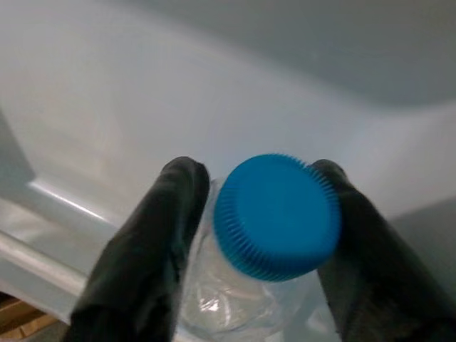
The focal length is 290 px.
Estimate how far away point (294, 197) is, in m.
0.068
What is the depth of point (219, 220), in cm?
7.0
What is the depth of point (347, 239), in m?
0.067
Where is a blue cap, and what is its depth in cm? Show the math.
Location: (278, 216)
Endpoints: (277, 154), (277, 281)
Span in pixels = 281 - 154 = 127 px
Actual span ≈ 3.0 cm
Distance from the camera = focal length * actual span / span in pixels = 290 * 3.0 / 127 = 6.9 cm
